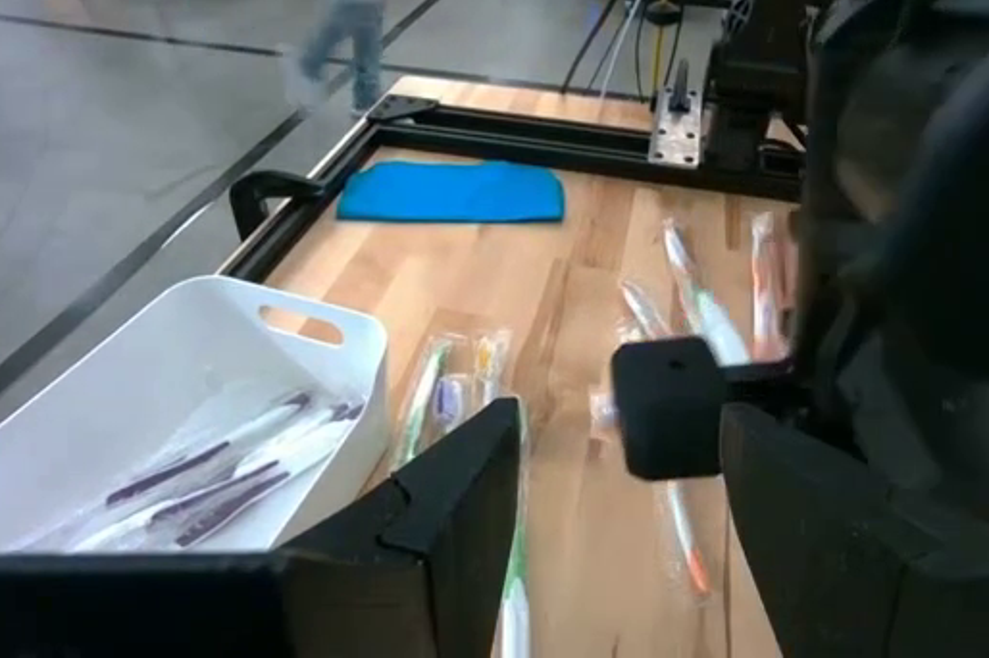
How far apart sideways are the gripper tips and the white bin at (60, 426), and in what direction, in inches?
Left: 10.0 in
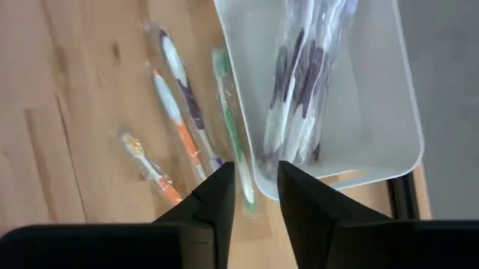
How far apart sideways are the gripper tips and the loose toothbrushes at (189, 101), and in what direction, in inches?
Left: 2.6 in
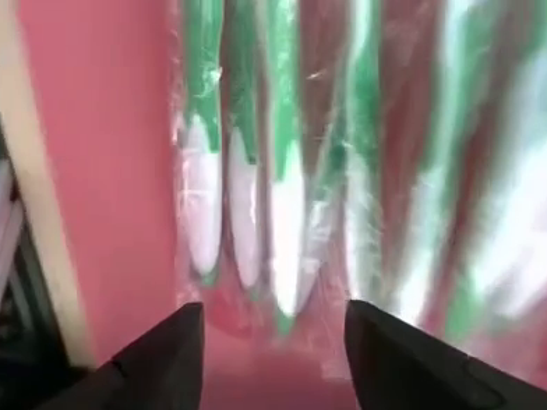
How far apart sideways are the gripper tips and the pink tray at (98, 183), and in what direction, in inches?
Left: 2.6 in
